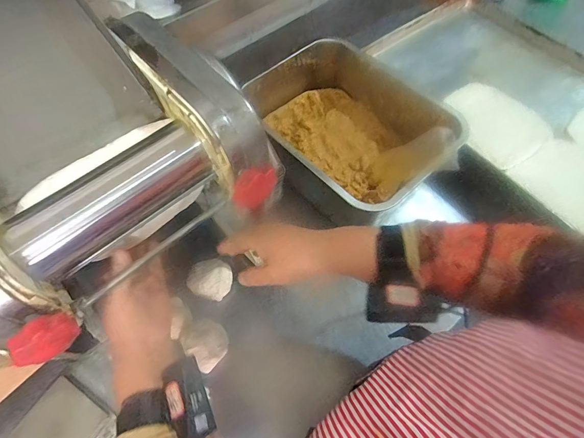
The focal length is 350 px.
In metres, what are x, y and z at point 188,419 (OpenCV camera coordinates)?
(-0.092, 0.179, 0.313)

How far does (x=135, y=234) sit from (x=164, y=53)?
7.87 inches

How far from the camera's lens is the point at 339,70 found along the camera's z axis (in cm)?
71.5

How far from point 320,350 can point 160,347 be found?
0.28m

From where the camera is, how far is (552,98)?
0.78 m

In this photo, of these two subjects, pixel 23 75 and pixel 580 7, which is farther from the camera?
pixel 580 7

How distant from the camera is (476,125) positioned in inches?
31.58

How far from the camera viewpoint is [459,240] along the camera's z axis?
0.34 metres

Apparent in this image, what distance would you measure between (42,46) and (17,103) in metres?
0.06

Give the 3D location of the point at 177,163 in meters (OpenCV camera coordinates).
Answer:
(-0.119, -0.058, 0.367)

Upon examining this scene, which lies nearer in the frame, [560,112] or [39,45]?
[39,45]

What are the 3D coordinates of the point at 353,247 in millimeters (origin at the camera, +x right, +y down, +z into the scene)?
(63, 29, 359)

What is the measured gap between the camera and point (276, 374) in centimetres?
57.7

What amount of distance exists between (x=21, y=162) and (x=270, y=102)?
17.67 inches

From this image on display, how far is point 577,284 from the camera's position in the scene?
0.28 metres

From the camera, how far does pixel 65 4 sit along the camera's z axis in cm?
35.4

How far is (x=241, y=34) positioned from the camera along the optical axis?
950 mm

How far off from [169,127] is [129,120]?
4.3 cm

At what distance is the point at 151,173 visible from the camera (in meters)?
0.36

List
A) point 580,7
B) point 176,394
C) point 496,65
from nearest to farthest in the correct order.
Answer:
point 176,394 < point 496,65 < point 580,7

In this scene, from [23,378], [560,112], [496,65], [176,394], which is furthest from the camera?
[496,65]

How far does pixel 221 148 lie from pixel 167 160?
8.2cm

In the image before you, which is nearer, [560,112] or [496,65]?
[560,112]
